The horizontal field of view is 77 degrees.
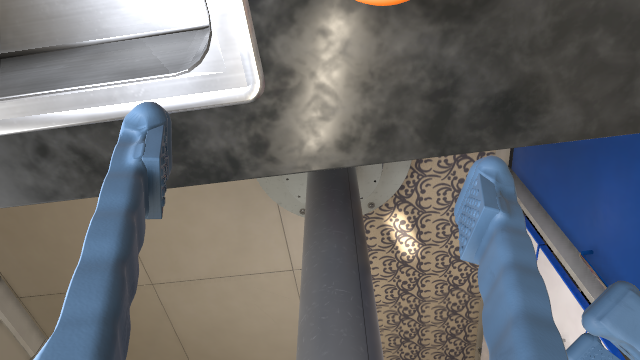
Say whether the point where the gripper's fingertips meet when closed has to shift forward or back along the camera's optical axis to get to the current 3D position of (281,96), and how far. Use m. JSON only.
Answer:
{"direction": "forward", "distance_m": 0.237}

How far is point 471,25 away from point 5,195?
545 mm

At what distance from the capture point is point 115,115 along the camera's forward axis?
1.381ft

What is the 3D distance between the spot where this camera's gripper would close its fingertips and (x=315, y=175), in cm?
94.6

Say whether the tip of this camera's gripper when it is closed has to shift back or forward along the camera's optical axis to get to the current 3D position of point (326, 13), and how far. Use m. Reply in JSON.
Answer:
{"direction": "forward", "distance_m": 0.196}

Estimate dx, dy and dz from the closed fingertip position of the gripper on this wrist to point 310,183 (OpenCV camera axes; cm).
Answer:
(-2.7, 1.8, 93.7)

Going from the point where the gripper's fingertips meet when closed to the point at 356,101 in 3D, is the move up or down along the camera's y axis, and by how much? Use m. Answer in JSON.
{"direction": "up", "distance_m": 0.072}

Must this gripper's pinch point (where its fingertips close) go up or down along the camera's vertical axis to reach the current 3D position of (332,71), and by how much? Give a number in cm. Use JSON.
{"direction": "up", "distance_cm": 9.9}

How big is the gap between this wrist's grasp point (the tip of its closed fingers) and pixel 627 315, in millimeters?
182

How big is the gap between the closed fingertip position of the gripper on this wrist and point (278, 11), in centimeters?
24.7

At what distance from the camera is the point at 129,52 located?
494 millimetres

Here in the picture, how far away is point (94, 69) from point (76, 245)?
140.7 cm

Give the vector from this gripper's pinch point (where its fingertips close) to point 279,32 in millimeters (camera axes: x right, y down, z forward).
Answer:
(-39, -131, 205)

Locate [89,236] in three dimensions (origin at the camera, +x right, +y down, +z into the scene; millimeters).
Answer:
(-56, 14, 99)

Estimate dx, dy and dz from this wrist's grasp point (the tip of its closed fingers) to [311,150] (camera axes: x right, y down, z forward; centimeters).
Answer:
(-1.0, -2.4, 26.9)

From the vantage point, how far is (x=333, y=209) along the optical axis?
0.953m

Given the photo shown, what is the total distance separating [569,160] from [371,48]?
85.3cm

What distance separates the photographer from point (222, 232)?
157.0 cm

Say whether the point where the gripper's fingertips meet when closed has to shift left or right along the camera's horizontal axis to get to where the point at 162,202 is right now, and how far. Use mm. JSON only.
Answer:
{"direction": "left", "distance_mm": 56}

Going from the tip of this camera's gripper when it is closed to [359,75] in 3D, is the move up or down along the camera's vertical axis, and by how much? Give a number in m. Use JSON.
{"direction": "up", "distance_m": 0.096}
